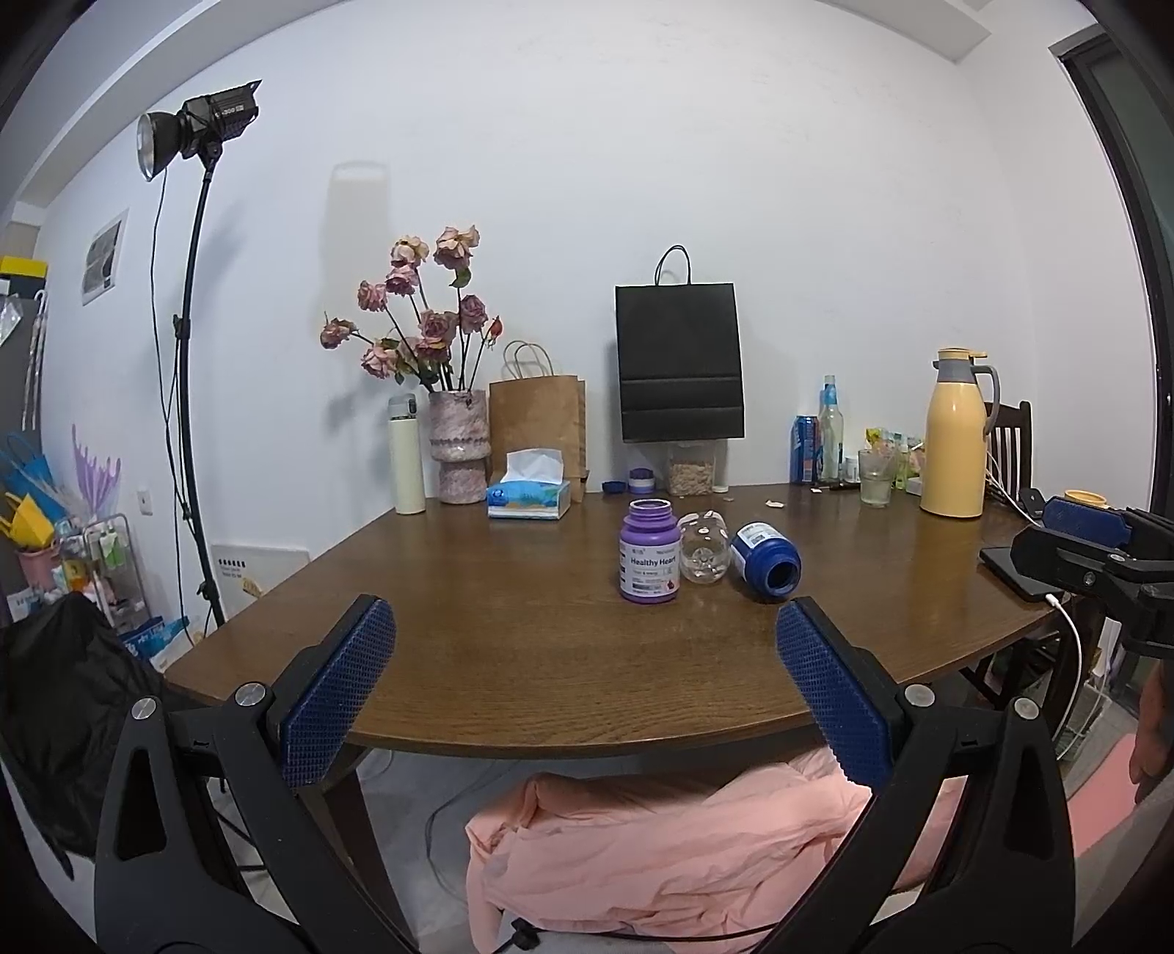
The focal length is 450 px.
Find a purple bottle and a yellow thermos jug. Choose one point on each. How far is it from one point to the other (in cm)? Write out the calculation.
Purple bottle: pixel (650, 538), depth ~ 44.0 cm
Yellow thermos jug: pixel (960, 422), depth ~ 60.1 cm
Difference across the image ~ 63.1 cm
Depth difference = 60.1 - 44.0 = 16.1 cm
Total distance = sqrt(difference across the image**2 + depth difference**2) = sqrt(63.1**2 + 16.1**2) = 65.1 cm
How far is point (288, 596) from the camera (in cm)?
44.2
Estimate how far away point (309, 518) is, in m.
1.049
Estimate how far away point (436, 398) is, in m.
0.898
